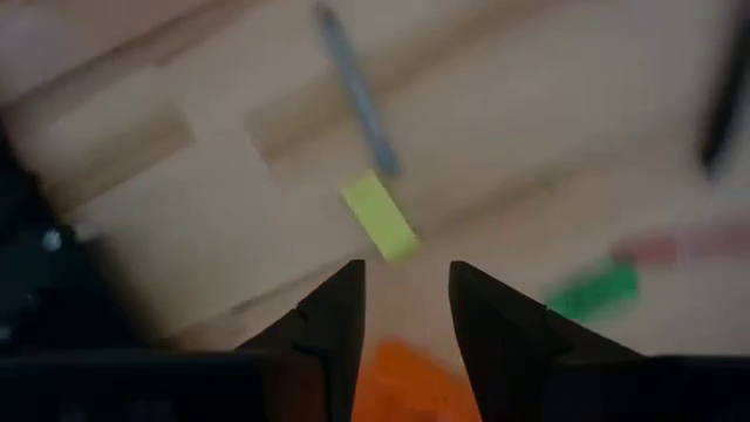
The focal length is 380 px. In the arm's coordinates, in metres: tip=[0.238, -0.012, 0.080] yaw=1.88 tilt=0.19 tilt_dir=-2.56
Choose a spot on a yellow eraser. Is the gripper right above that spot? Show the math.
Yellow eraser: pixel (380, 216)
Going straight down, the gripper lands at: (406, 222)
Gap right in the image ≈ -0.014 m
Gap up in the image ≈ 0.002 m
Image right, in the arm's axes = (cos(yaw), sin(yaw)) = (cos(1.88), sin(1.88)) = (-0.304, 0.953)
Image up, in the arm's axes = (-sin(yaw), cos(yaw)) = (-0.953, -0.304)
Move = gap right * image right + gap up * image up = -0.014 * (-0.304, 0.953) + 0.002 * (-0.953, -0.304) = (0.002, -0.014) m
Goal = tip + move = (0.238, -0.012) + (0.002, -0.014) = (0.240, -0.026) m
Length of the move = sqrt(0.002^2 + (-0.014)^2) = 0.014 m
Lined up (within 0.02 m)? 0.014 < 0.02, so yes
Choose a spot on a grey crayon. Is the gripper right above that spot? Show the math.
Grey crayon: pixel (356, 95)
Going straight down, the gripper lands at: (406, 222)
Gap right in the image ≈ -0.026 m
Gap up in the image ≈ 0.064 m
Image right, in the arm's axes = (cos(yaw), sin(yaw)) = (cos(1.88), sin(1.88)) = (-0.304, 0.953)
Image up, in the arm's axes = (-sin(yaw), cos(yaw)) = (-0.953, -0.304)
Move = gap right * image right + gap up * image up = -0.026 * (-0.304, 0.953) + 0.064 * (-0.953, -0.304) = (-0.053, -0.044) m
Goal = tip + move = (0.238, -0.012) + (-0.053, -0.044) = (0.185, -0.056) m
Length of the move = sqrt((-0.053)^2 + (-0.044)^2) = 0.069 m
Lined up (within 0.02 m)? 0.069 >= 0.02, so no
